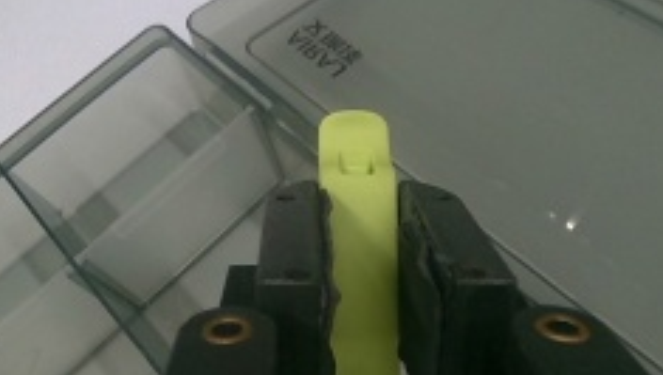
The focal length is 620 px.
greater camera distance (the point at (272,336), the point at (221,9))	the point at (221,9)
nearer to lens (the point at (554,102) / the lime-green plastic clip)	the lime-green plastic clip
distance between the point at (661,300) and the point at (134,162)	16.8 cm
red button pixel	red button not found
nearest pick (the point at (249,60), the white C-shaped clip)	not in the image
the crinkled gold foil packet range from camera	not visible
